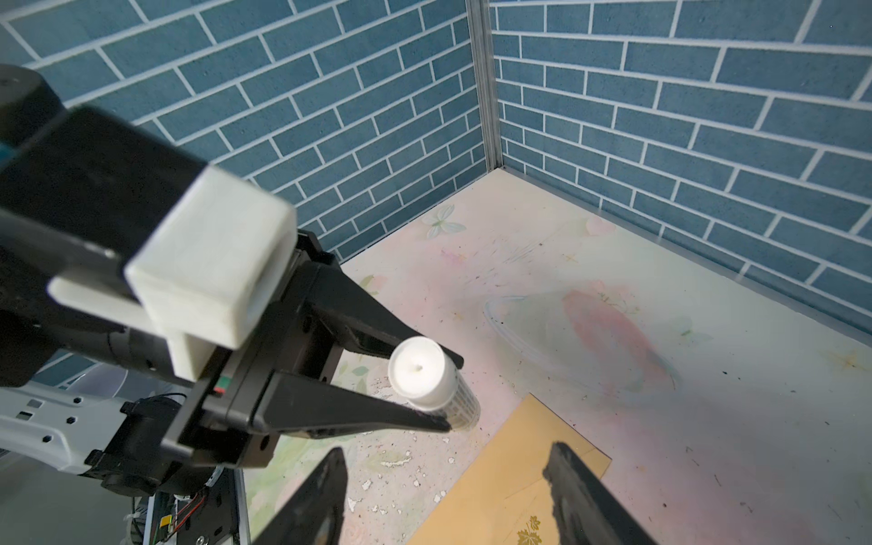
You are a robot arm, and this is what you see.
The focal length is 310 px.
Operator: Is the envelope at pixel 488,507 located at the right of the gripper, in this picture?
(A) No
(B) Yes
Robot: B
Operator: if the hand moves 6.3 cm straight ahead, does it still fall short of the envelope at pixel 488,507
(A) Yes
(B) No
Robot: A
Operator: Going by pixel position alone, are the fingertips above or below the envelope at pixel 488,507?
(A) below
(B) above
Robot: B
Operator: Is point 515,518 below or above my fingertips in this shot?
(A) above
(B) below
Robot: B
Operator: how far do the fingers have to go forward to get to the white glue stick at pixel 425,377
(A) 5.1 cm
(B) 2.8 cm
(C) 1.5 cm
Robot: B
